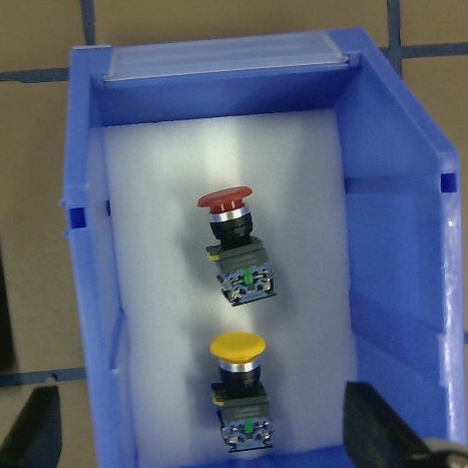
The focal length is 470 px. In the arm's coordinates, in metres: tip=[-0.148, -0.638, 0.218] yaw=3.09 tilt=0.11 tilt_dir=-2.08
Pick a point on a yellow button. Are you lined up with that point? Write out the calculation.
Yellow button: at (238, 348)
Going straight down, the gripper lands at: (170, 301)
Offset right in the image ≈ 0.047 m
Offset up in the image ≈ -0.031 m
Image right, in the arm's axes = (cos(yaw), sin(yaw)) = (cos(3.09), sin(3.09)) = (-0.999, 0.052)
Image up, in the arm's axes = (-sin(yaw), cos(yaw)) = (-0.052, -0.999)
Move = offset right × image right + offset up × image up = 0.047 × (-0.999, 0.052) + (-0.031) × (-0.052, -0.999) = (-0.045, 0.033) m
New position = tip + move = (-0.148, -0.638) + (-0.045, 0.033) = (-0.193, -0.605) m
Length of the move = √((-0.045)² + 0.033²) = 0.056 m
Lined up (within 0.02 m)? 0.056 ≥ 0.02, so no
